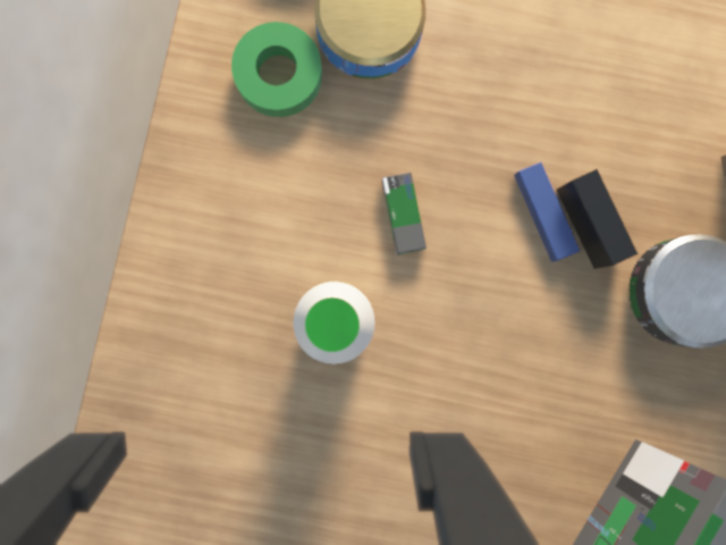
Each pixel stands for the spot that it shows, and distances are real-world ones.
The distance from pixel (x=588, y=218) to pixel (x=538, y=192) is 4 cm.
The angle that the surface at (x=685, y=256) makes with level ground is 0 degrees.
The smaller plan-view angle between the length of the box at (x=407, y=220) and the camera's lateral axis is 79 degrees.
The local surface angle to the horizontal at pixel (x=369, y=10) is 0 degrees.
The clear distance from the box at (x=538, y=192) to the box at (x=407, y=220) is 8 cm.
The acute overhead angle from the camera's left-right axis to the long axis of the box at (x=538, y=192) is 67 degrees.
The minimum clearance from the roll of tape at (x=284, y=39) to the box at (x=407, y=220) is 8 cm.
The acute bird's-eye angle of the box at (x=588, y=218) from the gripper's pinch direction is 65 degrees.
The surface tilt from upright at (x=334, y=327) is 90 degrees.
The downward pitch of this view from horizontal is 86 degrees.
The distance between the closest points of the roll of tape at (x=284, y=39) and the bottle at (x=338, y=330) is 14 cm.
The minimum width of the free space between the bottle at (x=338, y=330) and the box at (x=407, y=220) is 4 cm.
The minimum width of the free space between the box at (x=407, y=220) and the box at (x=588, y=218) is 11 cm.
